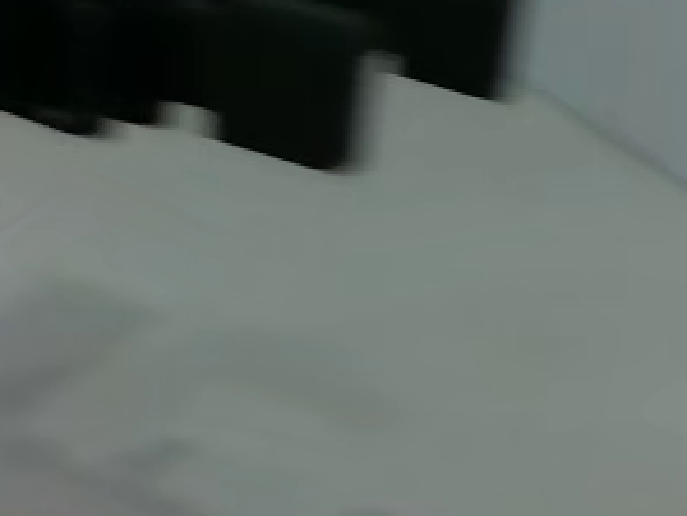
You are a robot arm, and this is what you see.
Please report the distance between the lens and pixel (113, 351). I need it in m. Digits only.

0.469

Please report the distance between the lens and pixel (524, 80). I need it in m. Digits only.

0.661

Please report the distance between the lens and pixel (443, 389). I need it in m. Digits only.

0.457

